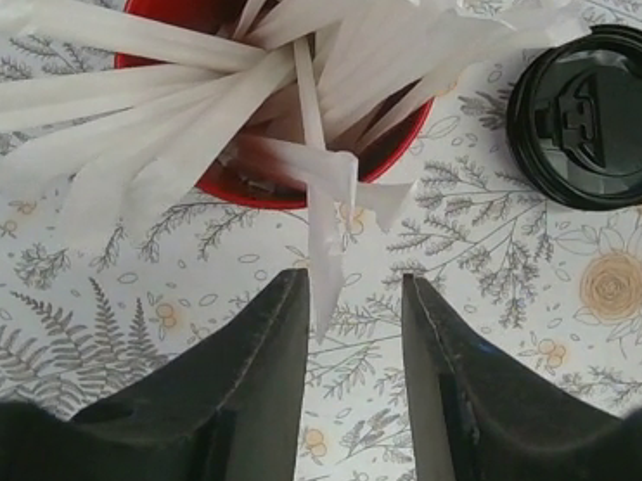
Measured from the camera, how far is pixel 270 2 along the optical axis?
0.699 feet

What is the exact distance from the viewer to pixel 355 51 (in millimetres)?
184

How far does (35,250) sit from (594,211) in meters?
0.311

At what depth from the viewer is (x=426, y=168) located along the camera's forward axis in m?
0.375

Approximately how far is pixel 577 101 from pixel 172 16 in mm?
207

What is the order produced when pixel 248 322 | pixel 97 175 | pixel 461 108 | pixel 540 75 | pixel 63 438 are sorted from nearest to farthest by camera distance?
pixel 63 438
pixel 248 322
pixel 97 175
pixel 540 75
pixel 461 108

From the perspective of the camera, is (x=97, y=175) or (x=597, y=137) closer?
(x=97, y=175)

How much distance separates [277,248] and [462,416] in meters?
0.306

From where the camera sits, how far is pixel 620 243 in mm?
380

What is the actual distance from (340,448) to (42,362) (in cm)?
17.2

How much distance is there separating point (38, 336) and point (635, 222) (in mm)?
341

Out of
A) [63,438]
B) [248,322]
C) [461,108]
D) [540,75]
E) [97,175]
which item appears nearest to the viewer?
[63,438]

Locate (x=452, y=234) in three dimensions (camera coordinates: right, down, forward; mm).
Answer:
(74, -4, 379)

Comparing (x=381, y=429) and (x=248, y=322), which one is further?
(x=381, y=429)

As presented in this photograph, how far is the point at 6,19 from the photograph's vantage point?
172 millimetres

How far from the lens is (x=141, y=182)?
7.34 inches

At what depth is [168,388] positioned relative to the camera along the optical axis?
85 millimetres

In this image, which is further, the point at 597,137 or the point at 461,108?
the point at 461,108

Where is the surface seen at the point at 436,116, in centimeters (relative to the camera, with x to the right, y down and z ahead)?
(6.5, -6.9, 37.2)

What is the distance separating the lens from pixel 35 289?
0.380 meters

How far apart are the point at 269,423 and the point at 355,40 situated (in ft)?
0.387

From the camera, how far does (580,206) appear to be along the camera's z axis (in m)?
0.349

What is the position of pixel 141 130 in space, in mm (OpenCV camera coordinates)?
(-52, -32, 197)
